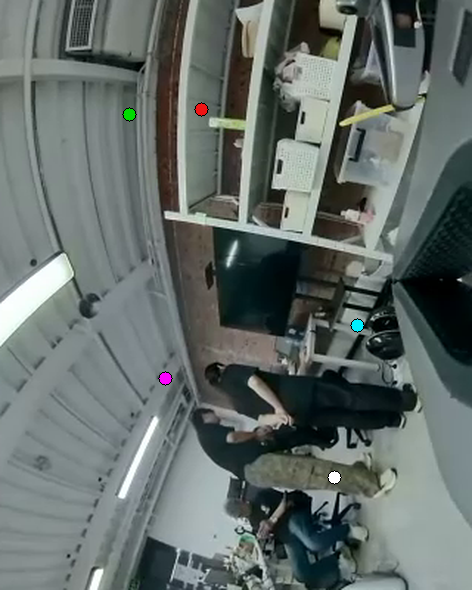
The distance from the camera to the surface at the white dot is 1.24 metres.
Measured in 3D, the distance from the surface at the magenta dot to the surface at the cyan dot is 3.36 metres.
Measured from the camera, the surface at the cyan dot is 2.42 metres away.
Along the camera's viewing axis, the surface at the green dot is 1.85 metres out.
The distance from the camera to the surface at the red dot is 1.27 metres.
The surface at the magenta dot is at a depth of 3.98 metres.
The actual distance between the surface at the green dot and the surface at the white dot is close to 3.63 metres.
